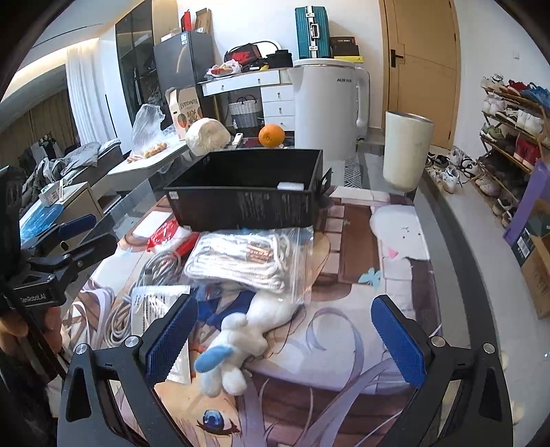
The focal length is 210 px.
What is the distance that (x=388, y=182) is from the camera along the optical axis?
0.326 m

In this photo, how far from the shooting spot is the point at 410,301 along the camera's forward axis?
17.1 cm

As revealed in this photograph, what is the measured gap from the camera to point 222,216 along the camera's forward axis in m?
0.227

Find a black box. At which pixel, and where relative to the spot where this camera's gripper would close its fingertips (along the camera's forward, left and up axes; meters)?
(247, 192), offset (0.068, 0.037, 0.080)

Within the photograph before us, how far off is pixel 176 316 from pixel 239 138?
0.603 m

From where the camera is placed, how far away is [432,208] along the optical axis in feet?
0.917

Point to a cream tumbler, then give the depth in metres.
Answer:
(405, 151), 0.268 metres

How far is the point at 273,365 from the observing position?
143mm

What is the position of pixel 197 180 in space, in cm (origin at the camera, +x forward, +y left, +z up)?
(27.9, 12.7, 8.4)

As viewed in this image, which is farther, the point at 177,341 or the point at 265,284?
the point at 265,284

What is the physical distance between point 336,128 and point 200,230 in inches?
12.91

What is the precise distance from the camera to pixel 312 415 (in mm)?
110

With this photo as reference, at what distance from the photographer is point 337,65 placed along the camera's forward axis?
28.8 centimetres

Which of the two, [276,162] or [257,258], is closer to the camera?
[257,258]

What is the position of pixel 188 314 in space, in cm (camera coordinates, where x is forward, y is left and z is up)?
(9.7, 5.0, -4.0)

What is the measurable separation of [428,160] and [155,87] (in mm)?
3116

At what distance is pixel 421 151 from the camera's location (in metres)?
0.256

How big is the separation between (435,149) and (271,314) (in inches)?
99.74

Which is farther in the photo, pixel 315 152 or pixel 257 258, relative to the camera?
pixel 315 152

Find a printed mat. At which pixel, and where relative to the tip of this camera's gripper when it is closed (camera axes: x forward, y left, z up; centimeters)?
(344,292), offset (5.9, -5.4, -1.5)
